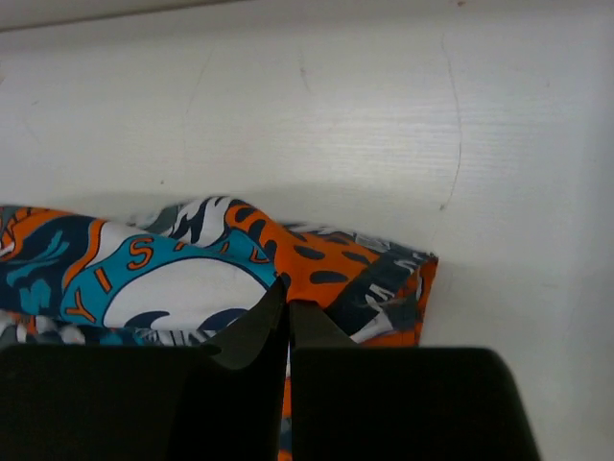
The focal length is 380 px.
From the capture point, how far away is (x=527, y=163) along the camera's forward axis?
276 millimetres

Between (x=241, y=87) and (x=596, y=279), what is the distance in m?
0.323

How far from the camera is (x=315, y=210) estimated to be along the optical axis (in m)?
0.326

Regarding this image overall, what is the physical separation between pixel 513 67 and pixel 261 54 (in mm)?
205

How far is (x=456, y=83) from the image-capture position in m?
0.286

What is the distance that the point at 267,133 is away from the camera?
0.335m

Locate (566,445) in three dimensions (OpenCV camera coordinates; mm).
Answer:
(194, 157, 279)

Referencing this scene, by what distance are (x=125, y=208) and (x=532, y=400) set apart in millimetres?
406

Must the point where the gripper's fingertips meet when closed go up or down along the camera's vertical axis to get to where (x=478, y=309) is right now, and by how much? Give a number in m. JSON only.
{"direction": "down", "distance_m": 0.041}

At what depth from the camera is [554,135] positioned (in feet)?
0.884

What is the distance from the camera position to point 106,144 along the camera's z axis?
1.278 ft

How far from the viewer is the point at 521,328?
0.283 meters

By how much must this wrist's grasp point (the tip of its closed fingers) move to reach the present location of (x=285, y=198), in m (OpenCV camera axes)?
(-0.013, -0.050, 0.184)

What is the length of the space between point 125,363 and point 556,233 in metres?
0.312

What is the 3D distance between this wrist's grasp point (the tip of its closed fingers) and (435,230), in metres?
0.185

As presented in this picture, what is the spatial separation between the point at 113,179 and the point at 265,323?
14.30 inches

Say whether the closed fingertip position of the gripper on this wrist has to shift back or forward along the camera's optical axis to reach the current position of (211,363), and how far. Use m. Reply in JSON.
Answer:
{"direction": "back", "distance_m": 0.108}

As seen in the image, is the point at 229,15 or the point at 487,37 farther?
the point at 229,15

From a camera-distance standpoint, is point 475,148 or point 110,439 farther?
point 475,148

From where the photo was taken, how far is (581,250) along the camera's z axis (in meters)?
0.268

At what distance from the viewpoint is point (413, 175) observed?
0.300 m

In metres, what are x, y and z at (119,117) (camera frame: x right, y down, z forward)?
(-0.193, -0.122, 0.382)

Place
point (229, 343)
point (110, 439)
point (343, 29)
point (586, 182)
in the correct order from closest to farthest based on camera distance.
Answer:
point (110, 439), point (229, 343), point (586, 182), point (343, 29)

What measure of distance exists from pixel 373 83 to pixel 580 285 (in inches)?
8.62

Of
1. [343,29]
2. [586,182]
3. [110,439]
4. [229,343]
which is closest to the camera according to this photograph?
[110,439]

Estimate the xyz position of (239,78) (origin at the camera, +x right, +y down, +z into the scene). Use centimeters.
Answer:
(-6.2, -14.3, 34.0)
